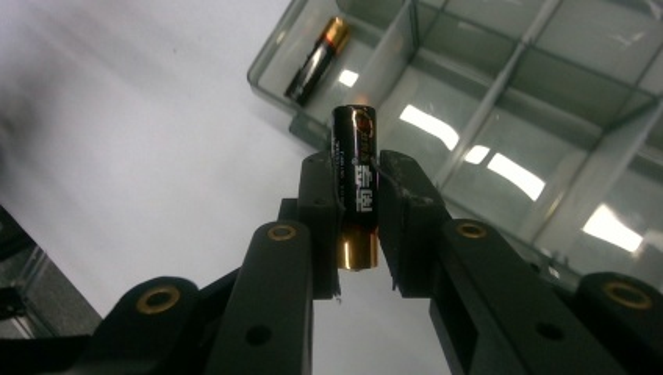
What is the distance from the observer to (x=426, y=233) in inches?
3.07

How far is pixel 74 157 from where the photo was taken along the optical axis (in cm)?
24.3

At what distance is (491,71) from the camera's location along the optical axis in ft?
0.503

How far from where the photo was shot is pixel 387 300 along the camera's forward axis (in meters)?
0.166

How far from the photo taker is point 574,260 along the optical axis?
145mm

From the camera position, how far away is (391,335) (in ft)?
0.536

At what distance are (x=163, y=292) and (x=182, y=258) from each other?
0.511ft

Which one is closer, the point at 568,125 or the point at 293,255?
the point at 293,255

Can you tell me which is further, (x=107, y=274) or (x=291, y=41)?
(x=107, y=274)

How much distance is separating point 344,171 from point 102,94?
0.231 m

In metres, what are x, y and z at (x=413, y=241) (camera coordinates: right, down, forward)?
(0.019, 0.012, 0.078)

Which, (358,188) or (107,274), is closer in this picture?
(358,188)

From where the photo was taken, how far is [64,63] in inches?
10.10

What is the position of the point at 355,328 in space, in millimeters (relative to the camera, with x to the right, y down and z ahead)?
(13, 70, 169)

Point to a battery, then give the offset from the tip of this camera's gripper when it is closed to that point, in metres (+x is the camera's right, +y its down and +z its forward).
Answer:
[355, 188], offset (-0.002, -0.008, -0.017)

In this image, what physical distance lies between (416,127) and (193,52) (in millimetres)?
154

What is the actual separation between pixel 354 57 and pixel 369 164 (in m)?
0.110

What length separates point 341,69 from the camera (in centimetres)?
18.6
